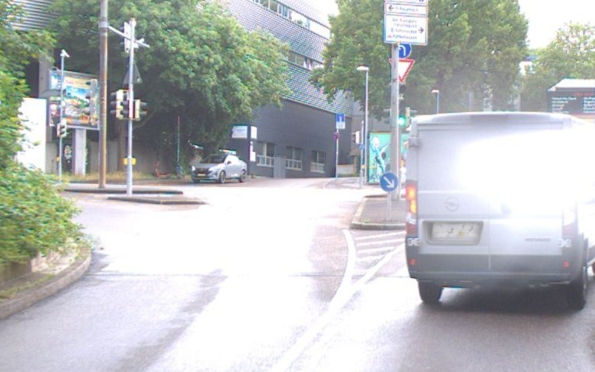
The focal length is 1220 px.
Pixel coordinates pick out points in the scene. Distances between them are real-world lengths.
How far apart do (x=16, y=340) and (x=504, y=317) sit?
17.0 ft

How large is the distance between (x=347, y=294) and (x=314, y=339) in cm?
396

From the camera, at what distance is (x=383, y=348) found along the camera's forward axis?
11.3 metres

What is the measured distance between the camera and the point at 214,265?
19.3 metres

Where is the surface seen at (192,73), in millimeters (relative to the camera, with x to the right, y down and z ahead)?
(-5670, -5887, 67946)

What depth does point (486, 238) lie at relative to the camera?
44.5 ft

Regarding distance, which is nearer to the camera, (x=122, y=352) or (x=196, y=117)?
(x=122, y=352)

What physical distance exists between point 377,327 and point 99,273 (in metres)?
6.59

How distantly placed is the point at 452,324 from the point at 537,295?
3.37ft

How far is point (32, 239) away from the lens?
15.5 m

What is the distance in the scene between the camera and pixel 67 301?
14.9 meters

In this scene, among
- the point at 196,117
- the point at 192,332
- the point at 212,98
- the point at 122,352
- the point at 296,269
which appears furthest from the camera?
the point at 196,117

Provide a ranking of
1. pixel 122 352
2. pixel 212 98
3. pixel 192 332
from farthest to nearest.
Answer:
pixel 212 98, pixel 192 332, pixel 122 352

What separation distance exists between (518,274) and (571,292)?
24.0 inches

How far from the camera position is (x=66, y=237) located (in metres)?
18.5

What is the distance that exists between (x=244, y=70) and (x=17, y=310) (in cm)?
5970

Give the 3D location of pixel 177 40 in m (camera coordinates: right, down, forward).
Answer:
(-6.47, -7.56, 67.67)

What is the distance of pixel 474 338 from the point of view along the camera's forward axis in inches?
466

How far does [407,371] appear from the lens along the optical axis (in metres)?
9.98

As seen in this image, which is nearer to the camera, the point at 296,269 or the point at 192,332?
the point at 192,332

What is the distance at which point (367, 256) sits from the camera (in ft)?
66.5

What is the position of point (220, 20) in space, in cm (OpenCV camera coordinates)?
(-429, -892, 7017)

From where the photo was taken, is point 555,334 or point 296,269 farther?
point 296,269
